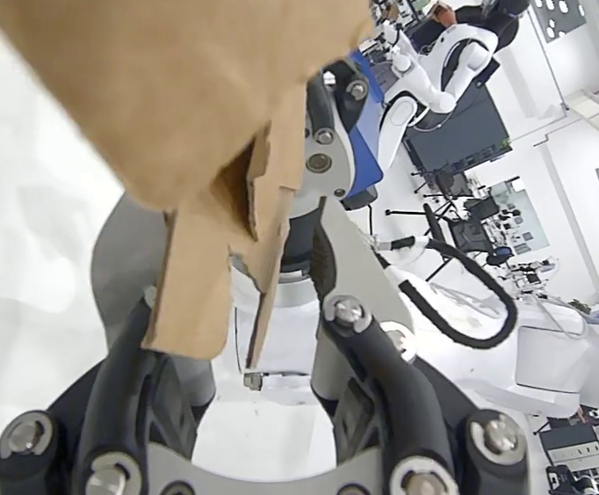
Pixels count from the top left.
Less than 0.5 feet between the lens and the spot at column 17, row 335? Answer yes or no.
no
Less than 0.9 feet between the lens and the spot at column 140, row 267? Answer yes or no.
yes
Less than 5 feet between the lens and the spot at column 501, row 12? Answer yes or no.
no
